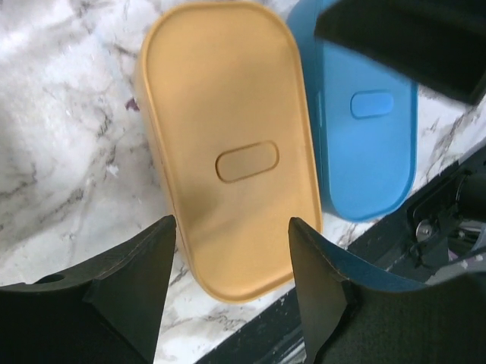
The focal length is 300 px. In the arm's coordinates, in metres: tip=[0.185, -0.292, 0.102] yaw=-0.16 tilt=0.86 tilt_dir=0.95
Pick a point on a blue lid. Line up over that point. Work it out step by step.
Blue lid: pixel (361, 102)
Going straight down, the gripper lands at: (205, 208)
Offset right in the picture ≈ 0.126 m
Offset up in the picture ≈ 0.071 m
Picture right, in the arm's axes = (cos(yaw), sin(yaw)) = (cos(-0.16), sin(-0.16)) = (0.987, -0.159)
Picture up, in the arm's axes = (-sin(yaw), cos(yaw)) = (0.159, 0.987)
Move = offset right × picture right + offset up × picture up = 0.126 × (0.987, -0.159) + 0.071 × (0.159, 0.987) = (0.136, 0.050) m
Target = tip + move = (0.185, -0.292) + (0.136, 0.050) = (0.321, -0.242) m
Length of the move = √(0.136² + 0.050²) = 0.145 m
Lined up already (within 0.02 m)? 0.145 ≥ 0.02, so no
